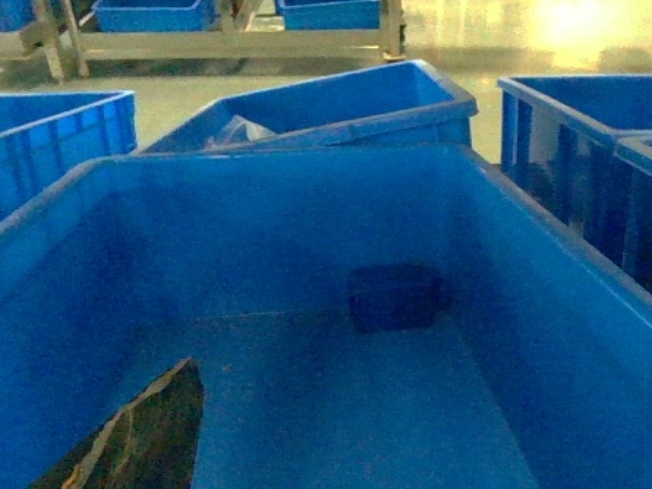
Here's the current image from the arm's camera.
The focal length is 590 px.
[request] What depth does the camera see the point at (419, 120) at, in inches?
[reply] about 21.2 in
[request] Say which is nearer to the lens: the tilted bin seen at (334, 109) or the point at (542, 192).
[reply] the point at (542, 192)
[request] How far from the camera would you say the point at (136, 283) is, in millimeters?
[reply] about 543 mm
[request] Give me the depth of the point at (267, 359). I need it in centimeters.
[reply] about 49.6 cm
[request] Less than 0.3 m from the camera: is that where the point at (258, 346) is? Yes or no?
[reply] no
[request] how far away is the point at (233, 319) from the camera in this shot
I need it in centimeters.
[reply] about 55.4 cm
